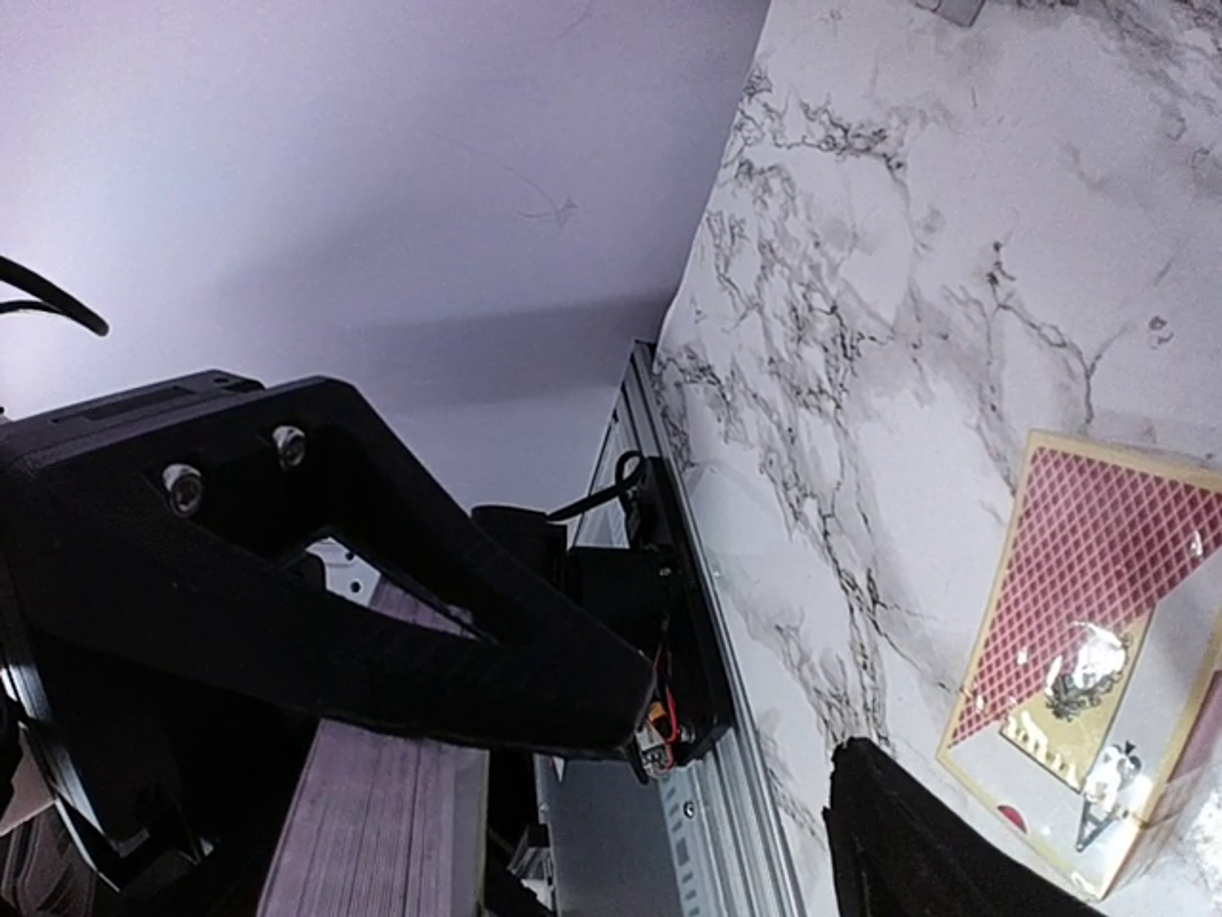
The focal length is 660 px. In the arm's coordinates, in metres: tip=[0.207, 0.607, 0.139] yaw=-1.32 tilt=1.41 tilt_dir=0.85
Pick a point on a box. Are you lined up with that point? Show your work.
Box: pixel (1083, 726)
Spot straight below the gripper: (602, 787)
Gap right in the picture ~ 0.015 m
Gap up in the picture ~ -0.001 m
Picture right, in the arm's axes = (cos(yaw), sin(yaw)) = (cos(-1.32), sin(-1.32)) = (0.248, -0.969)
Picture up, in the arm's axes = (-sin(yaw), cos(yaw)) = (0.969, 0.248)
Move = gap right * picture right + gap up * picture up = 0.015 * (0.248, -0.969) + (-0.001) * (0.969, 0.248) = (0.003, -0.015) m
New position = tip + move = (0.207, 0.607) + (0.003, -0.015) = (0.210, 0.592) m
Length of the move = sqrt(0.003**2 + (-0.015)**2) = 0.015 m
Lined up (within 0.02 m)? 0.015 < 0.02, so yes
